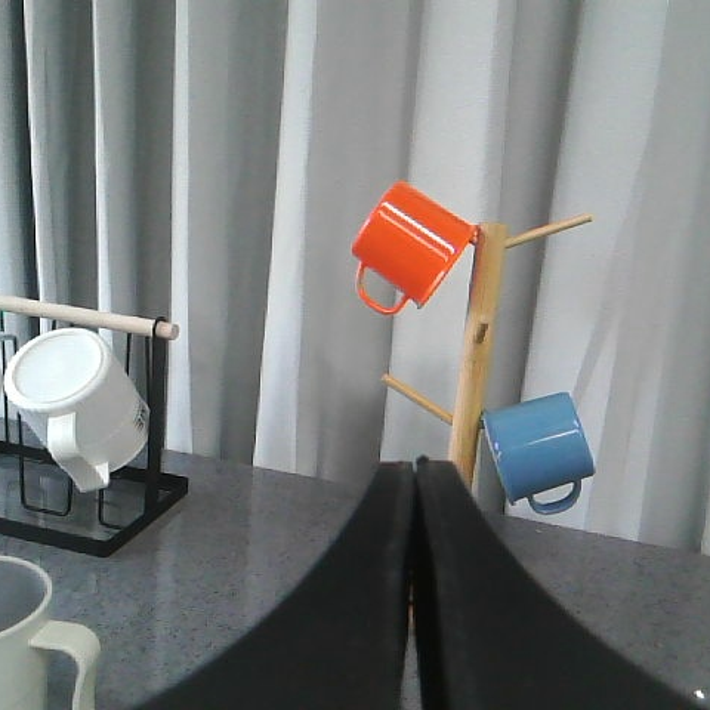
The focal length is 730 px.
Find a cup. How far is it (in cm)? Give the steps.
Position in the image: (411, 240)
Endpoints: (364, 225), (441, 279)
Size in pixels = √((441 − 364)² + (279 − 225)²) = 94 px
Actual size ≈ 6.7 cm
Distance = focal length × actual size ÷ size in pixels = 730 × 6.7 ÷ 94 = 52.0 cm
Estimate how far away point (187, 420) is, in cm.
79.1
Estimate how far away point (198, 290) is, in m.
0.761
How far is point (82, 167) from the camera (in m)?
0.797
